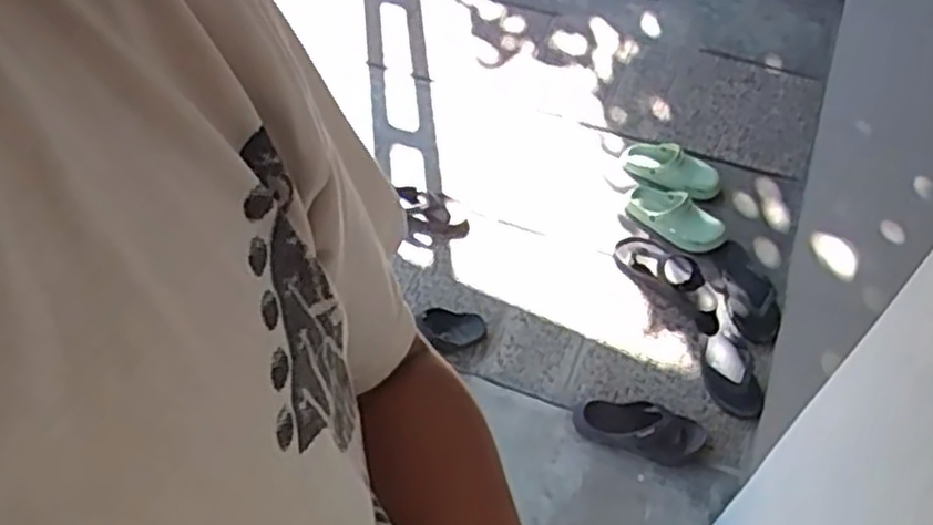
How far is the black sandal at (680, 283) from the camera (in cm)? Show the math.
Opposite edges: (616, 243), (719, 328)
Real size ~ 31.2 cm
Size in the image = sqrt((719 - 616)**2 + (328 - 243)**2) = 134 px
Focal length ~ 800 px
Distance = focal length * real size / size in the image = 800 * 31.2 / 134 = 186.3 cm
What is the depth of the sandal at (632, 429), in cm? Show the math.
Opposite edges: (577, 407), (700, 449)
Real size ~ 26.8 cm
Size in the image = sqrt((700 - 577)**2 + (449 - 407)**2) = 130 px
Distance = focal length * real size / size in the image = 800 * 26.8 / 130 = 164.9 cm
